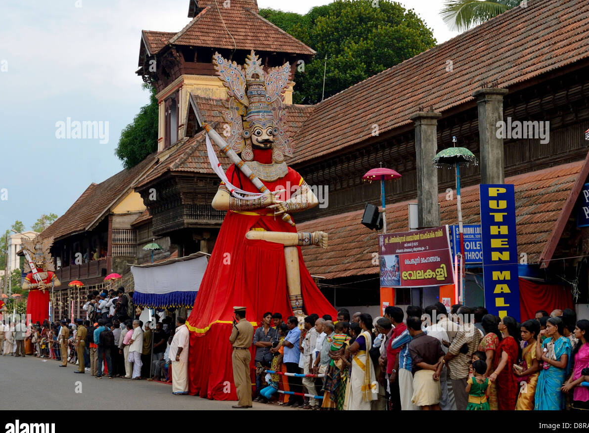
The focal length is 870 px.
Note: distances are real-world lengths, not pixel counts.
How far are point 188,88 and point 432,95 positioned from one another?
1720 cm

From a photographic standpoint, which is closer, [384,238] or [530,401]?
[530,401]

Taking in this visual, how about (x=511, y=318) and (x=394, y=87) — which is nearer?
(x=511, y=318)

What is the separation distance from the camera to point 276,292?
52.5 feet

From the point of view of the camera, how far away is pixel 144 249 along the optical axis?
113ft

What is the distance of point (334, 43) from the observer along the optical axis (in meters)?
44.1

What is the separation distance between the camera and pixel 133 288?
33.4 metres

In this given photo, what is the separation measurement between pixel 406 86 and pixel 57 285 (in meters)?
22.4

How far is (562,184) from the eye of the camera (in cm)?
1412

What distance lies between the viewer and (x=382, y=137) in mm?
19878

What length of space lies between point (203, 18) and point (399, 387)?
27.5 metres

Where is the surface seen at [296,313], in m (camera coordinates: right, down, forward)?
(0.05, 1.78, 15.94)

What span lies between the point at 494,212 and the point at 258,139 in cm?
569

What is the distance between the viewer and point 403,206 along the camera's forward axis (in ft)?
62.8

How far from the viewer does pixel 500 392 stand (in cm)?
1004

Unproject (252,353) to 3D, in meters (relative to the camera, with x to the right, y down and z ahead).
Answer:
(-0.72, 2.36, 14.91)

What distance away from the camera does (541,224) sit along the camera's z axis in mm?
13671

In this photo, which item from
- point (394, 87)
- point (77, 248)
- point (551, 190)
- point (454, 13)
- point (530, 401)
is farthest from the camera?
point (77, 248)

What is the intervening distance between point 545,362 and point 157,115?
124 ft

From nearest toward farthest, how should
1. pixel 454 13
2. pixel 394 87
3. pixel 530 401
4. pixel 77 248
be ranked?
pixel 530 401, pixel 394 87, pixel 454 13, pixel 77 248

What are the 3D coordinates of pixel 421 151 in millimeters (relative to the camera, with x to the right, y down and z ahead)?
(2227, -1140, 15148)

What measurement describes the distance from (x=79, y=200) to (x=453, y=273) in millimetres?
42999
